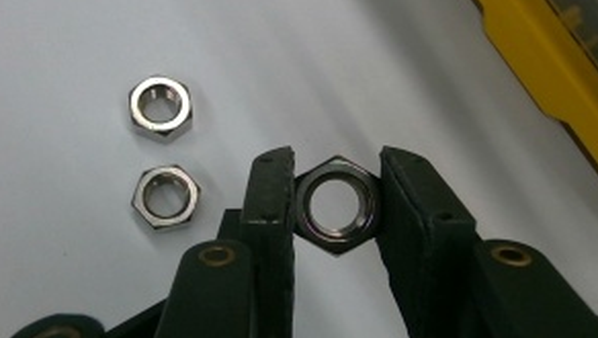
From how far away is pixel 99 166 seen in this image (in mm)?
156

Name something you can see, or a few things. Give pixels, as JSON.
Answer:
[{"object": "steel hex nut", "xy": [334, 205]}]

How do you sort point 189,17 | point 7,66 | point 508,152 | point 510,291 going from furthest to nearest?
point 508,152 → point 189,17 → point 7,66 → point 510,291

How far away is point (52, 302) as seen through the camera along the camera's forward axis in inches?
5.64

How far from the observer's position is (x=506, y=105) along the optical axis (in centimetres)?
20.4

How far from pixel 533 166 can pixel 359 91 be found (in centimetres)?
8.7

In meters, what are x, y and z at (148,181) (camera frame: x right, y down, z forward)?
(-0.051, 0.004, 0.152)

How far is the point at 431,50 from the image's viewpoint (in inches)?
7.91

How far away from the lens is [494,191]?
0.192 m

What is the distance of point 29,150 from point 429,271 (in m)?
0.140

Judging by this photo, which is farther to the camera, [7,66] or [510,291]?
[7,66]

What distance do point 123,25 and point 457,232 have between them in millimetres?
150

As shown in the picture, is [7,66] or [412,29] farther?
[412,29]

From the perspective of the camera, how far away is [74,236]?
0.149 m

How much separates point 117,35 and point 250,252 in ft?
0.432

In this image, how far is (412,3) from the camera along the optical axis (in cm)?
20.5

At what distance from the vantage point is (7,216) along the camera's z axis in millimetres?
146

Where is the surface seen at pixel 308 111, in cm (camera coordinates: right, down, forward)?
(0.4, -2.3, 18.0)
